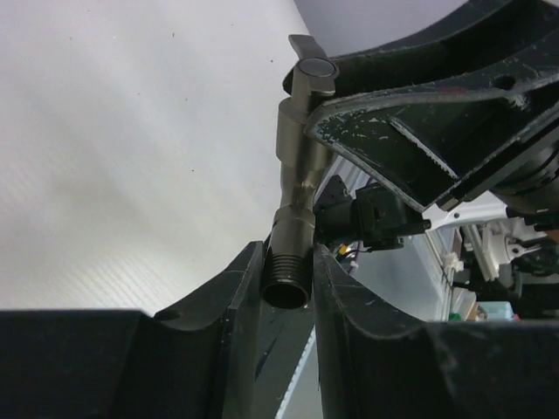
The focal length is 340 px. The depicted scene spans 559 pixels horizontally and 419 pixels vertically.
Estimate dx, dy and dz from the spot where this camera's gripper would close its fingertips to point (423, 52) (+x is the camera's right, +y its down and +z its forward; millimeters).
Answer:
(62, -91, 5)

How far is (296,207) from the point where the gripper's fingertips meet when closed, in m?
0.02

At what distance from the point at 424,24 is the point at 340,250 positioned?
40.7 cm

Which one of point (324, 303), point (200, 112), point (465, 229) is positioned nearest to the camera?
point (324, 303)

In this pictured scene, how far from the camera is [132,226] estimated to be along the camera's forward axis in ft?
1.00

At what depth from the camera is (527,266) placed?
3.90 m

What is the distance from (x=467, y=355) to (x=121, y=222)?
12.20 inches

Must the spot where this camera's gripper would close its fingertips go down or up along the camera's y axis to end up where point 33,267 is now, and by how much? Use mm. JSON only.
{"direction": "down", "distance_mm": 22}

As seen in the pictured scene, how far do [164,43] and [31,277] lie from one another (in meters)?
0.26

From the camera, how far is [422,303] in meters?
0.80

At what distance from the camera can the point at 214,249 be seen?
1.215 ft

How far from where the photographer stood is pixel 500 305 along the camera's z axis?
3.36m

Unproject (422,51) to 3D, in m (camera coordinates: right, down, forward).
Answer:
(0.063, -0.072, 0.154)

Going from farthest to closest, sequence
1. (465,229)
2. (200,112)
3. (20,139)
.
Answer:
(465,229)
(200,112)
(20,139)

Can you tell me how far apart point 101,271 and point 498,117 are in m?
0.29

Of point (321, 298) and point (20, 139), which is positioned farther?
point (20, 139)

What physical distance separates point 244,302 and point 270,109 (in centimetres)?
42.9

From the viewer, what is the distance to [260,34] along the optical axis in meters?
0.50

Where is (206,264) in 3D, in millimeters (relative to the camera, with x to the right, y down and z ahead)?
(-81, 58, 359)

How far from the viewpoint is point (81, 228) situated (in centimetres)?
27.1

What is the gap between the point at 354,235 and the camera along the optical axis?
47.8 centimetres

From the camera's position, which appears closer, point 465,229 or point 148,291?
point 148,291

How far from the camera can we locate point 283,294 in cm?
13.8

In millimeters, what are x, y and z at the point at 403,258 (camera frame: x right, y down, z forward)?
(264, 108, 755)

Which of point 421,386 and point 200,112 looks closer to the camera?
point 421,386

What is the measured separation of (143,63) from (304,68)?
264mm

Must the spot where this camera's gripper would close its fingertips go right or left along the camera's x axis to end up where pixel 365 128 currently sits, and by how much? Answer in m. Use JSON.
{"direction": "right", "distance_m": 0.033}
